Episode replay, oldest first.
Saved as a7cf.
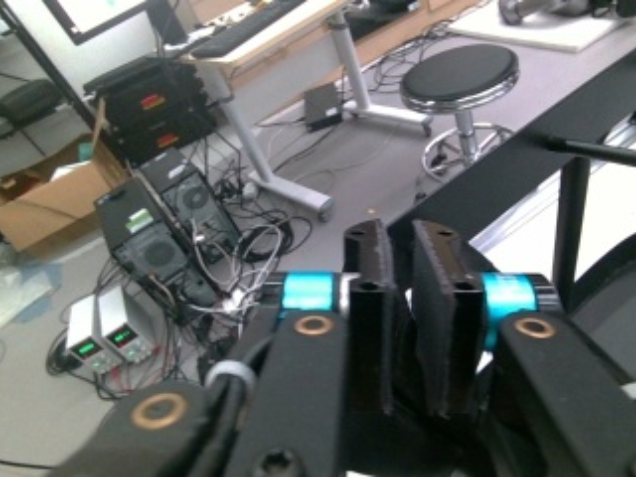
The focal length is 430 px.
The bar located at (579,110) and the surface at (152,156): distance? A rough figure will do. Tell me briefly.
It comes to 9 feet.
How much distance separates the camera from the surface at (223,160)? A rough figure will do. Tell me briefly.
Close to 7 feet.
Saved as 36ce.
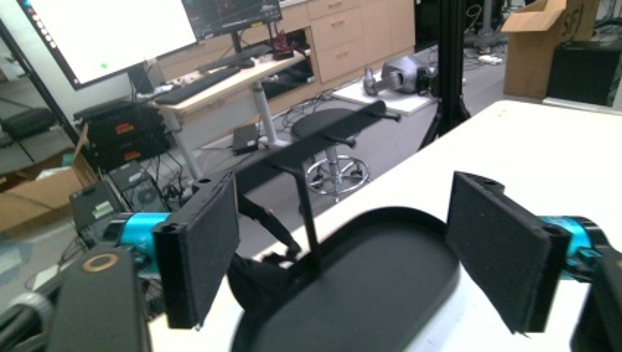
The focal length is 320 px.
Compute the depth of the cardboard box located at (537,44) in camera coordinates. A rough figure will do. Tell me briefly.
Roughly 6 feet from the viewpoint.
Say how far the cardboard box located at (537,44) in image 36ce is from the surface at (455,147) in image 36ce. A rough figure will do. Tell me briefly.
It comes to 6 feet.
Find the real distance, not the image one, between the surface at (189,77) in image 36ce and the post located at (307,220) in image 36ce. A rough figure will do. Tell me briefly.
I get 5 feet.
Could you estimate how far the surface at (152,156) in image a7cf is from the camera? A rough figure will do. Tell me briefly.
The camera is 8 feet from the surface at (152,156) in image a7cf.
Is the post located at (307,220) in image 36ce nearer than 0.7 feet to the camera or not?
nope
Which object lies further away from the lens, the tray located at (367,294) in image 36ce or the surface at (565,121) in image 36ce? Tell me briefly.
It's the surface at (565,121) in image 36ce.
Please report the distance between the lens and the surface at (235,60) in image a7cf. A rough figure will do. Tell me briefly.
4 feet or so.
